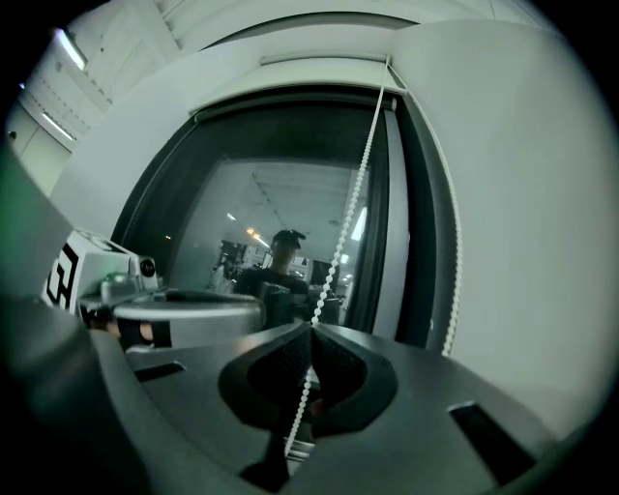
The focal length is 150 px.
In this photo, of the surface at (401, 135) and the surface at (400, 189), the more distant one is the surface at (401, 135).
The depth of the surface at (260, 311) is 3.7 inches.
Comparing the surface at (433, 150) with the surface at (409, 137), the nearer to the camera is the surface at (433, 150).
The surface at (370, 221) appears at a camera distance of 8.5 inches.
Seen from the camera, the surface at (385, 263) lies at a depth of 6.9 inches.
